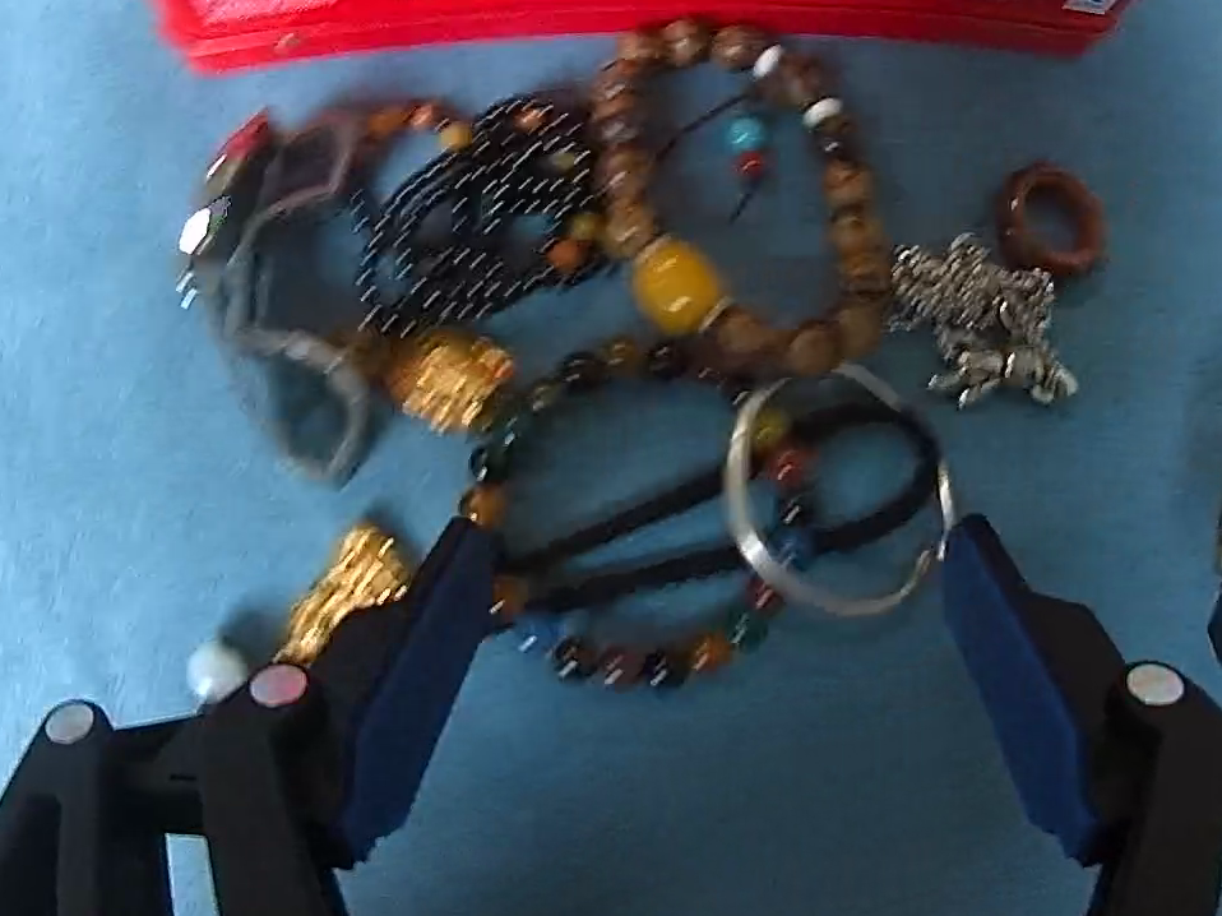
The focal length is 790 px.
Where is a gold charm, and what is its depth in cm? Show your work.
Location: (444, 378)
Endpoints: (420, 420), (470, 334)
Size in pixels = sqrt((470 - 420)^2 + (420 - 334)^2) = 99 px
Actual size: about 1.8 cm
Distance = focal length * actual size / size in pixels = 790 * 1.8 / 99 = 14.4 cm
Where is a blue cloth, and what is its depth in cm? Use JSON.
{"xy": [763, 914], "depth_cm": 12.2}
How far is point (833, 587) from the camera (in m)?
0.143
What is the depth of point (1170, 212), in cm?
19.5
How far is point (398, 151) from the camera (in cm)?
14.8
